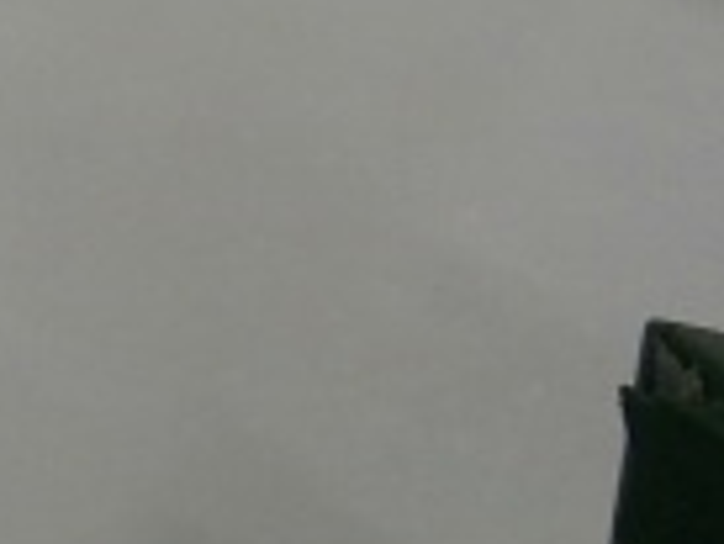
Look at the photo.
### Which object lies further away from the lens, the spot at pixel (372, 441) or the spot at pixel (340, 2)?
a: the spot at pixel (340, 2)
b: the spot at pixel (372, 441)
a

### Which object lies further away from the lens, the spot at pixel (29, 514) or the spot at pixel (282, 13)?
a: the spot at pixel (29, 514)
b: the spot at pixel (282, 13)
b

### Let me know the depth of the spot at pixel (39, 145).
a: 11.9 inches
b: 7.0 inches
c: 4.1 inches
b

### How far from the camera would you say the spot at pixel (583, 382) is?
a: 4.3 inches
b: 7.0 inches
b

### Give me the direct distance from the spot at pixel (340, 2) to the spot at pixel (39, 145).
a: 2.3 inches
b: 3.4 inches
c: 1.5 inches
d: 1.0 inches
a

